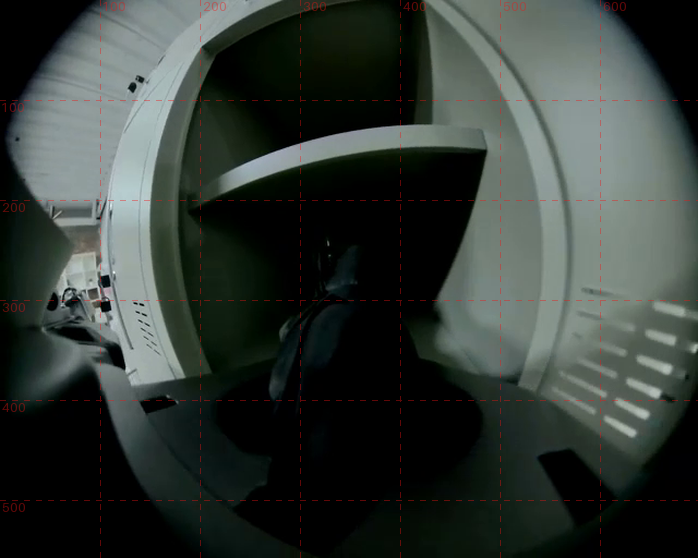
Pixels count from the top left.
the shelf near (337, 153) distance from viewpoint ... 4.0 in
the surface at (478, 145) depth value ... 3.3 in
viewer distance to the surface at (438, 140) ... 3.5 in
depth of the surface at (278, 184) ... 5.3 in
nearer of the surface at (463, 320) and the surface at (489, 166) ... The surface at (489, 166)
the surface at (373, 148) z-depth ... 3.8 in
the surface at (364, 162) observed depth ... 4.6 in
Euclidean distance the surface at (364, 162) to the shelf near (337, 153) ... 1.0 in
